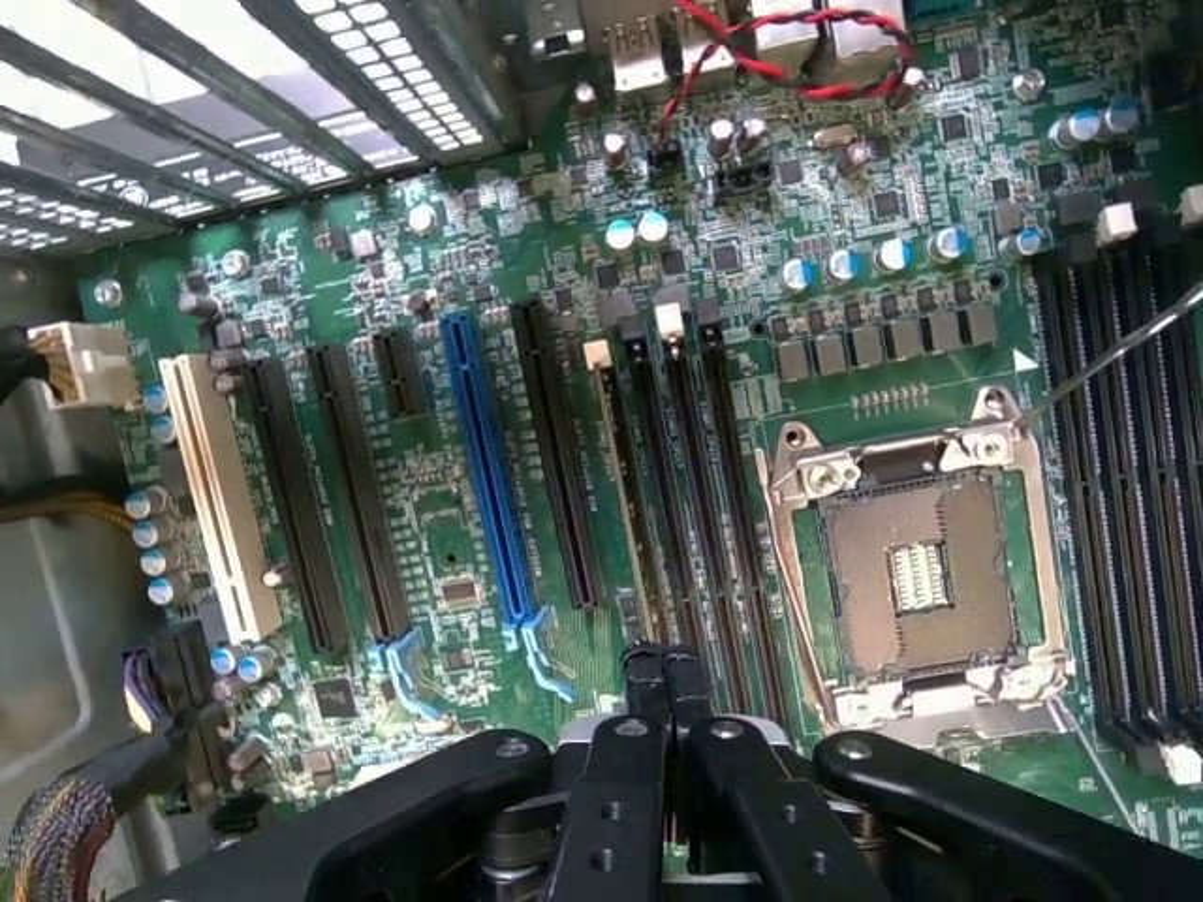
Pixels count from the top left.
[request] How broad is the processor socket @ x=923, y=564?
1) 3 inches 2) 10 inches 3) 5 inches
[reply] 1
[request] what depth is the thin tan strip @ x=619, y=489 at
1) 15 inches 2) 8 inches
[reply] 2
